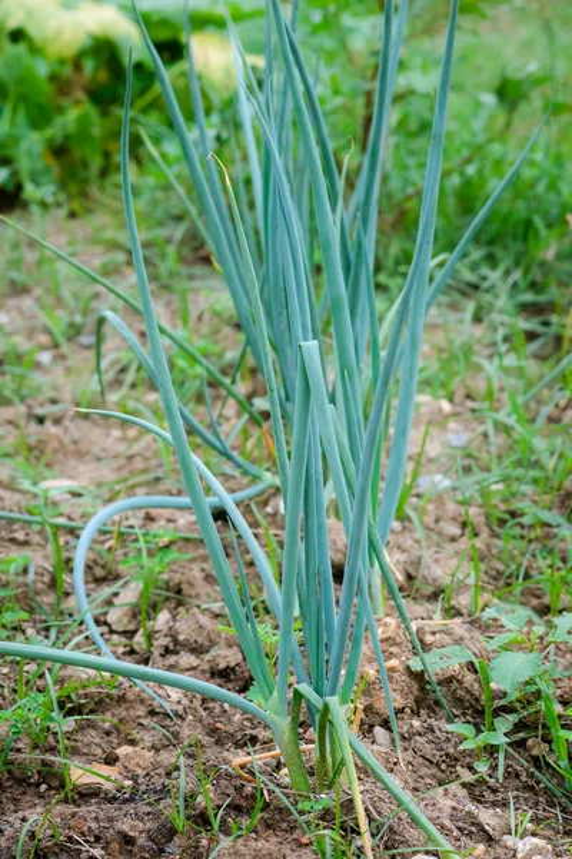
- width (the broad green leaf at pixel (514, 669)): 2.1 centimeters
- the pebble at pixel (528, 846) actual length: 3.2 centimeters
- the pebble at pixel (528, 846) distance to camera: 87.5 centimeters
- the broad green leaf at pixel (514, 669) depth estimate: 92.6 centimeters
